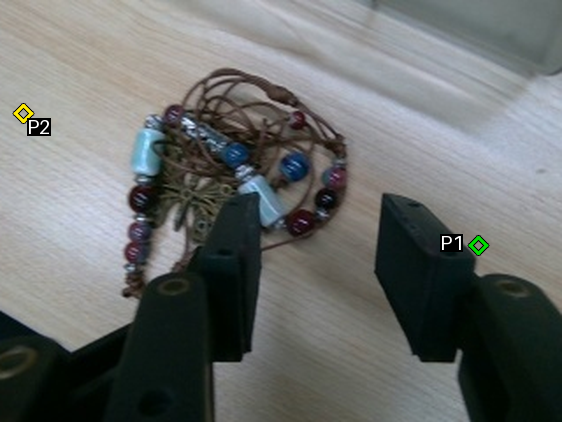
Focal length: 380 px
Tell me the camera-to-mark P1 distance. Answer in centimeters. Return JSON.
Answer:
{"value_cm": 12.6}
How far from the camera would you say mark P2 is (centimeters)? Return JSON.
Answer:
{"value_cm": 14.4}
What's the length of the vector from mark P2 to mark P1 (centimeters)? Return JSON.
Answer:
{"value_cm": 17.0}
